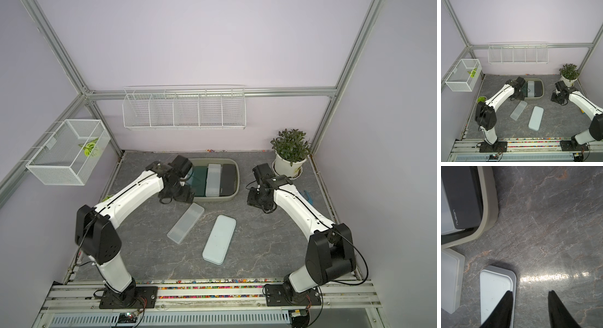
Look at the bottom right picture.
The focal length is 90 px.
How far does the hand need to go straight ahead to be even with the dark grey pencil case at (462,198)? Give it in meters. 0.116 m
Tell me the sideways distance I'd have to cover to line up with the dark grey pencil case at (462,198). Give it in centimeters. 12.1 cm to the left
